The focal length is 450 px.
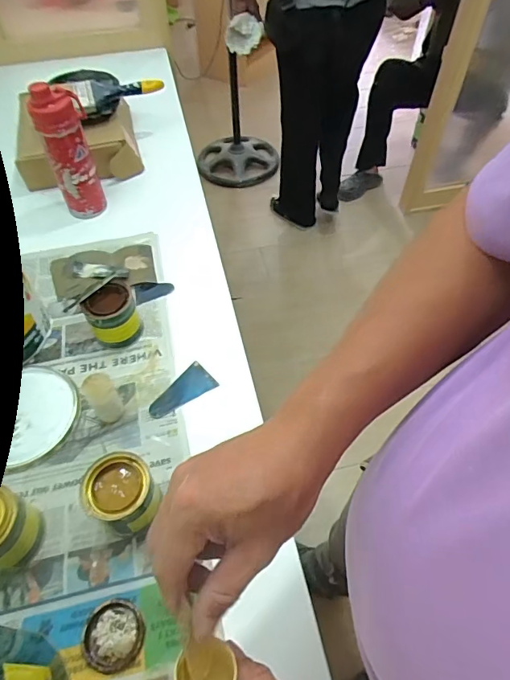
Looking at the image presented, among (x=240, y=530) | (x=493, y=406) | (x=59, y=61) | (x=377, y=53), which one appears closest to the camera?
(x=493, y=406)

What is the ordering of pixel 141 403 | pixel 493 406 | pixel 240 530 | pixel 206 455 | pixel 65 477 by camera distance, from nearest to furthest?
pixel 493 406 → pixel 240 530 → pixel 206 455 → pixel 65 477 → pixel 141 403

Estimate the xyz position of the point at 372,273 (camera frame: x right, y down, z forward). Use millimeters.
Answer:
(471, -265, 1787)

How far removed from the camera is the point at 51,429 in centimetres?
57.0

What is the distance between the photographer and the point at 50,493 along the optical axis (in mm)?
532

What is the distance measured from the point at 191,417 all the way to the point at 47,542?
0.215 m

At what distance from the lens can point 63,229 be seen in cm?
79.7

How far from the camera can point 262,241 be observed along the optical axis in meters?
1.811

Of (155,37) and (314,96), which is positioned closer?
(155,37)

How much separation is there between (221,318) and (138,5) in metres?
0.882

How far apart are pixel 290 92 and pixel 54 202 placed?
99.8 centimetres

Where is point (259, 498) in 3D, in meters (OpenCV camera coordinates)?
(0.003, 0.095, 0.266)

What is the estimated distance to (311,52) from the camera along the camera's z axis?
1.319 m

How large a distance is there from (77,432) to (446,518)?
0.486 metres

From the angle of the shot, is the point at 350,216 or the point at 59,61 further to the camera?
the point at 350,216

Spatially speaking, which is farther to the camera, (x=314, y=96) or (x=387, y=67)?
(x=387, y=67)

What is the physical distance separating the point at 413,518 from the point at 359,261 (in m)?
1.634

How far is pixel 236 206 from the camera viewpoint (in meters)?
1.934

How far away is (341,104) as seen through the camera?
1.655 metres

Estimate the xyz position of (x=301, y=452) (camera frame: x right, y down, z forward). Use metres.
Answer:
(0.030, 0.072, 0.285)

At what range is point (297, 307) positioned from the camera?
168.8 cm

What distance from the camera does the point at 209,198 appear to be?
1896 mm

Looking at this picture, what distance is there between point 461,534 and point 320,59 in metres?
1.502
